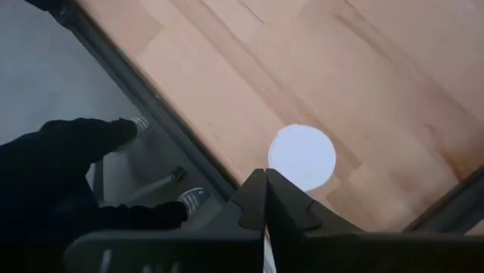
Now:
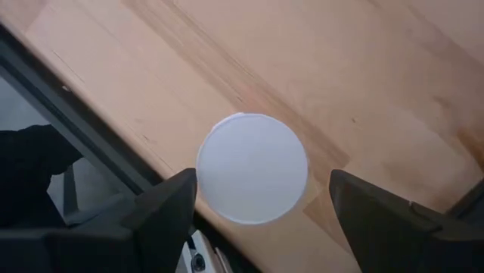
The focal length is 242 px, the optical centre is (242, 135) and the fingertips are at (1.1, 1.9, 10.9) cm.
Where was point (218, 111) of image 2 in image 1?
[270, 122]
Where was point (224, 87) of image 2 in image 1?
[275, 105]
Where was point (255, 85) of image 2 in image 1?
[297, 105]
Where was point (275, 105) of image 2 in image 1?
[310, 120]
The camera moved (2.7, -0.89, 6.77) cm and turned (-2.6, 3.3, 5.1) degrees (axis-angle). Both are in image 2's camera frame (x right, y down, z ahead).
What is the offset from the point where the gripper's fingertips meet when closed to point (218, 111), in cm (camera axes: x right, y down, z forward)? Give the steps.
In image 1: (270, 122)
Lens distortion: small
Corrected for the turn = (270, 122) rotated by (2.6, -3.3, -5.1) degrees = (254, 109)
Disparity in x = 254 - 218 = 36 px
Pixels from centre = 254 - 242 = 12 px
Depth = (focal length * move right - pixels from centre * move ahead) / disparity = (242 * 2.7 - 12 * 6.77) / 36 = (653.4 - 81.24) / 36 = 572.16 / 36 = 15.9 cm
Right of the camera = (x - centre x) * depth / focal length = (218 - 242) * 15.9 / 242 = -1.6 cm
Down from the camera = (y - centre y) * depth / focal length = (111 - 135) * 15.9 / 242 = -1.6 cm
Offset = (right, down, depth) - fingertips = (-1.6, -1.6, 15.9) - (1.1, 1.9, 10.9) = (-2.7, -3.5, 5.0) cm
Would closing now pinch that exact spot? no
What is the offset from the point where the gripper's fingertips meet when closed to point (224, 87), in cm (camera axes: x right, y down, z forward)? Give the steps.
In image 1: (275, 105)
Lens distortion: small
Corrected for the turn = (275, 105) rotated by (2.6, -3.3, -5.1) degrees = (258, 92)
Disparity in x = 258 - 224 = 34 px
Pixels from centre = 258 - 242 = 16 px
Depth = (focal length * move right - pixels from centre * move ahead) / disparity = (242 * 2.7 - 16 * 6.77) / 34 = (653.4 - 108.32) / 34 = 545.08 / 34 = 16.0 cm
Right of the camera = (x - centre x) * depth / focal length = (224 - 242) * 16.0 / 242 = -1.2 cm
Down from the camera = (y - centre y) * depth / focal length = (87 - 135) * 16.0 / 242 = -3.2 cm
Offset = (right, down, depth) - fingertips = (-1.2, -3.2, 16.0) - (1.1, 1.9, 10.9) = (-2.3, -5.1, 5.1) cm
Would closing now pinch that exact spot? no
